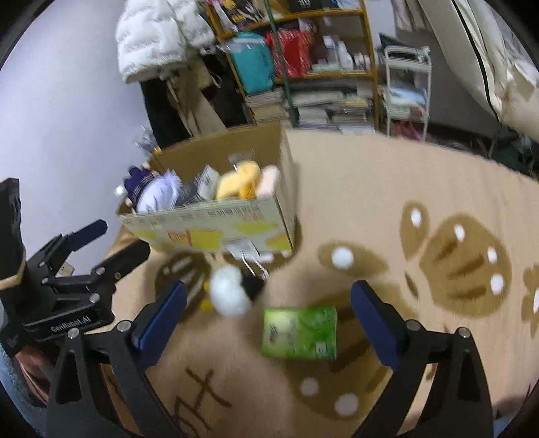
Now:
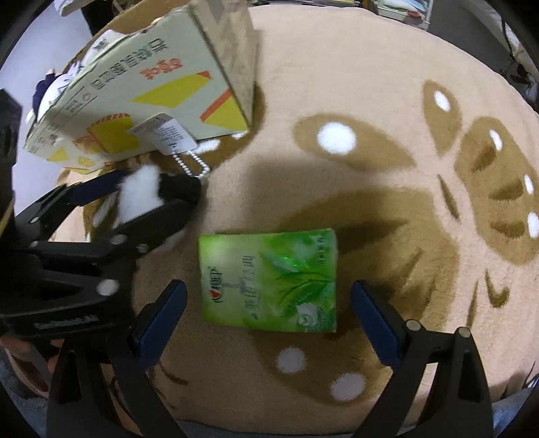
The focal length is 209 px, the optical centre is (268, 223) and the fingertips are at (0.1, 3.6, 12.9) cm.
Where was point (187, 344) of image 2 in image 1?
[243, 374]
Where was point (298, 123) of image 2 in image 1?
[321, 248]
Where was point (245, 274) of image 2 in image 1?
[290, 329]
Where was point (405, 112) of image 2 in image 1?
[387, 234]
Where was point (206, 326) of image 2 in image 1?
[261, 360]
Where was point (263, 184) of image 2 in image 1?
[300, 284]
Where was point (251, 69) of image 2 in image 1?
[293, 205]
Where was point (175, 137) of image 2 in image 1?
[246, 249]
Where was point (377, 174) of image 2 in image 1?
[364, 278]
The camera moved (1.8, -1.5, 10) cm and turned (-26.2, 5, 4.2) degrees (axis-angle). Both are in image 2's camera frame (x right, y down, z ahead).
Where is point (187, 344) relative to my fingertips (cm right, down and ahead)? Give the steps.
Same point in image 1: (243, 374)
Lens distortion: too large to triangulate
Depth ~ 12.2 cm
Right of the camera ~ -5.7 cm
Down from the camera ~ 8.5 cm
Offset = (right, down, depth) - fingertips = (-5.7, 8.5, 12.2) - (0.1, 3.6, 12.9) = (-5.8, 4.9, -0.7) cm
Is that point where the fingertips would close? no
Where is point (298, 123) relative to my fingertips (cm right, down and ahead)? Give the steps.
Same point in image 1: (321, 248)
Lens distortion: too large to triangulate
Depth ~ 13.3 cm
Right of the camera ~ 2.1 cm
Down from the camera ~ -7.0 cm
Offset = (right, down, depth) - fingertips = (2.1, -7.0, 13.3) - (0.1, 3.6, 12.9) = (2.0, -10.6, 0.4) cm
Is that point where the fingertips would close? no
